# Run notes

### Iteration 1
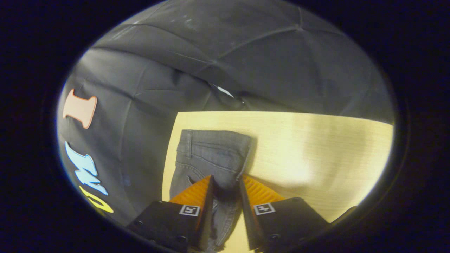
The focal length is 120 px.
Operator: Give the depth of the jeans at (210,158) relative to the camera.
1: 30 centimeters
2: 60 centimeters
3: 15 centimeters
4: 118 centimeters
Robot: 3
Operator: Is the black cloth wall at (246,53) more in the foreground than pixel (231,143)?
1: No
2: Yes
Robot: 1
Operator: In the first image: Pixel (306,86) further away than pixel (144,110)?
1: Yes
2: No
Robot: 2

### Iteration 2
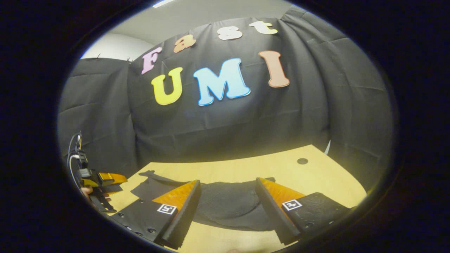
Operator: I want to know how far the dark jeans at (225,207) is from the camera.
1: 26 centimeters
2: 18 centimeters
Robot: 1
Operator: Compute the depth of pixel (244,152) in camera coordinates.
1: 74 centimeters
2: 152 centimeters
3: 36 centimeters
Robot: 1
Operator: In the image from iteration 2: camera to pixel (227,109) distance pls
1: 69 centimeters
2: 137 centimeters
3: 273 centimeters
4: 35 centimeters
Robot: 1
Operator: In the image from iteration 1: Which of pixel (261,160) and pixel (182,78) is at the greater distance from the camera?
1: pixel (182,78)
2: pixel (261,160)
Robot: 1
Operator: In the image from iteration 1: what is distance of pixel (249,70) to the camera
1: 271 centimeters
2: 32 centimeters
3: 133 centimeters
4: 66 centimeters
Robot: 2
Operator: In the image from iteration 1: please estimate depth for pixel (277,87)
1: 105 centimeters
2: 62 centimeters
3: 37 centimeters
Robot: 3
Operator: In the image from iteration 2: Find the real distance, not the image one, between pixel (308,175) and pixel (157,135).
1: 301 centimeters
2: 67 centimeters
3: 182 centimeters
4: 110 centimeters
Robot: 4
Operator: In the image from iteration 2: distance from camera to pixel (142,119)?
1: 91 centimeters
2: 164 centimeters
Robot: 1
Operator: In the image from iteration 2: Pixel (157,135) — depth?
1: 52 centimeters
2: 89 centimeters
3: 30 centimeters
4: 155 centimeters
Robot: 2
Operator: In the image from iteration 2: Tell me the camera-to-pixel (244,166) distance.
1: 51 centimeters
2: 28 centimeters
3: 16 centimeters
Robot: 1
